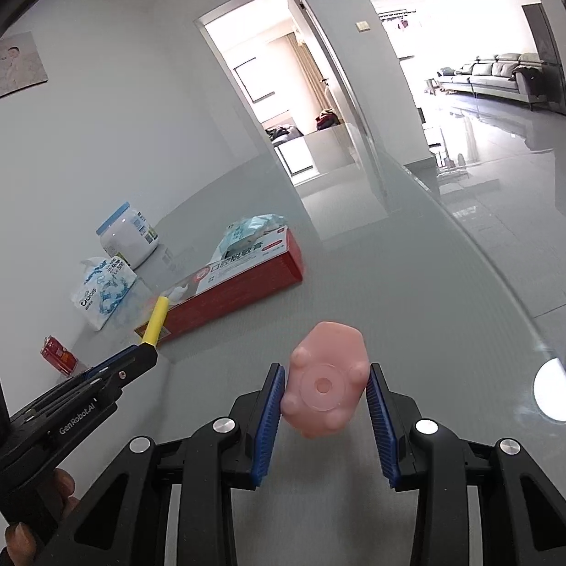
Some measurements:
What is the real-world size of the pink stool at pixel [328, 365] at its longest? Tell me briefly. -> Around 4.7 centimetres long.
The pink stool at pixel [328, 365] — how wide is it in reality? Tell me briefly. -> Roughly 3.0 centimetres.
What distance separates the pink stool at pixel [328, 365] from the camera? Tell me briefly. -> About 10.8 centimetres from the camera.
